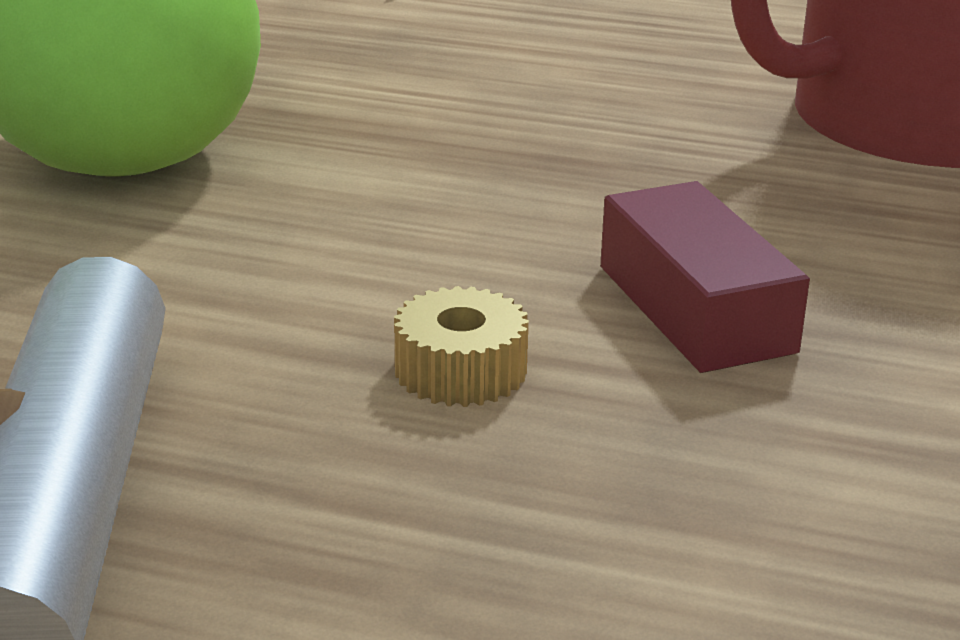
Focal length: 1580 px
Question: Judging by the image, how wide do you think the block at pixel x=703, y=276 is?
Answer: 3.2cm

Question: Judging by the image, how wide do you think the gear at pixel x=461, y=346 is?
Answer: 2.9cm

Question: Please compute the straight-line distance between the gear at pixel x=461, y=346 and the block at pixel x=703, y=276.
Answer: 5.7cm

